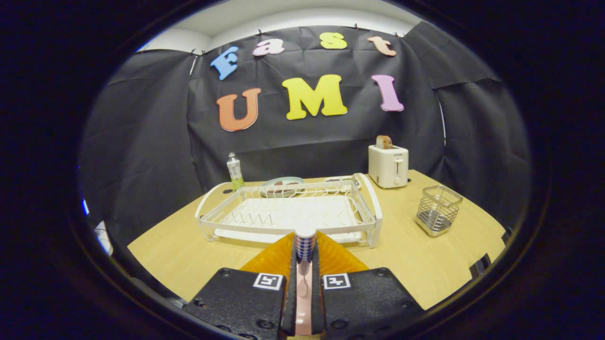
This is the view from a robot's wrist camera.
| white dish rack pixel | (x=288, y=215) |
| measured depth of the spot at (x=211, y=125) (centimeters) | 80.3 |
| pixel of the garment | Garment not visible. |
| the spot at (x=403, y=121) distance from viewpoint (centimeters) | 74.7 |
